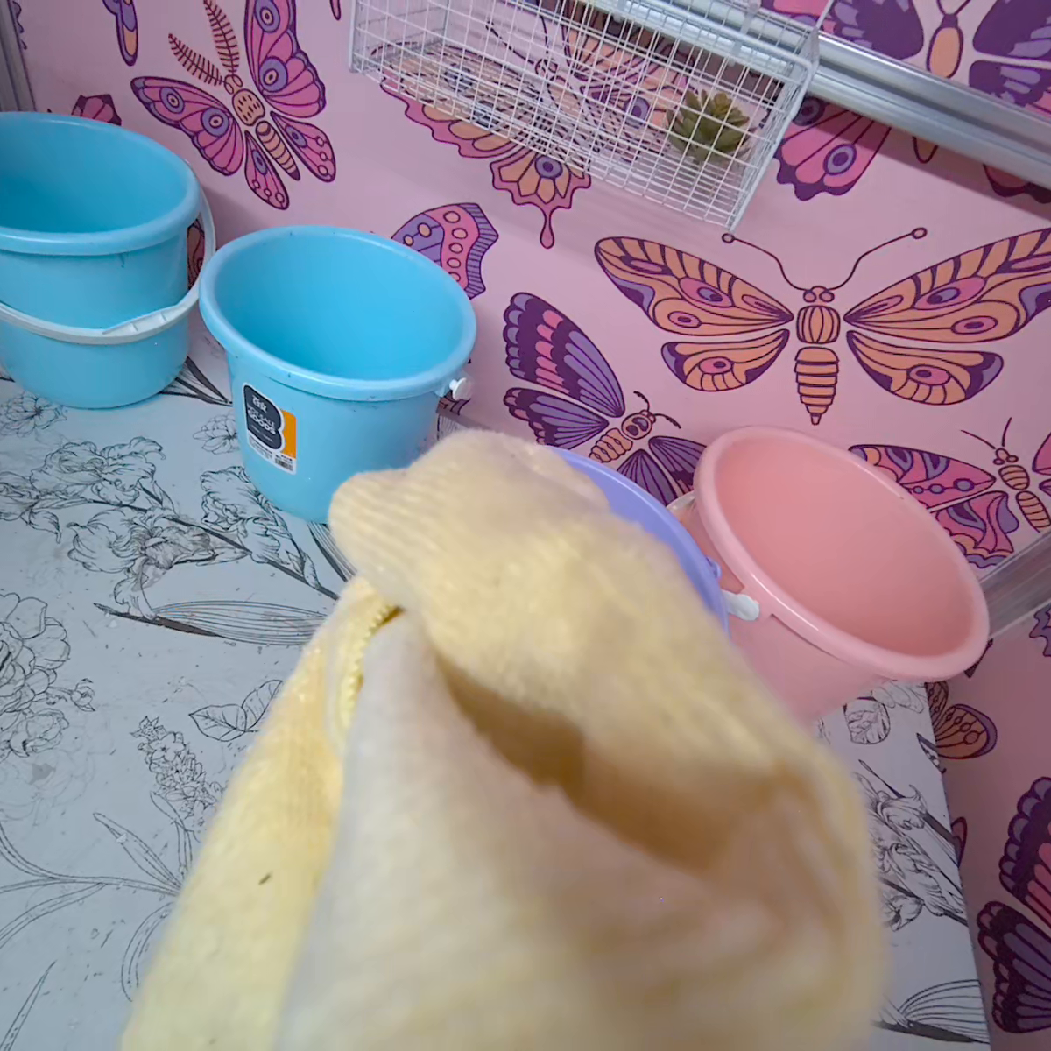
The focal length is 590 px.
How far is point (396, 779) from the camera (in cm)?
6.2
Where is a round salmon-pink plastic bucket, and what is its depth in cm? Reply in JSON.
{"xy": [858, 581], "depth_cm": 50.0}
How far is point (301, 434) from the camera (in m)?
0.454
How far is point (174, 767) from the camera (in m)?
0.402
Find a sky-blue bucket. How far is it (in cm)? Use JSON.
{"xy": [339, 322], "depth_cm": 57.8}
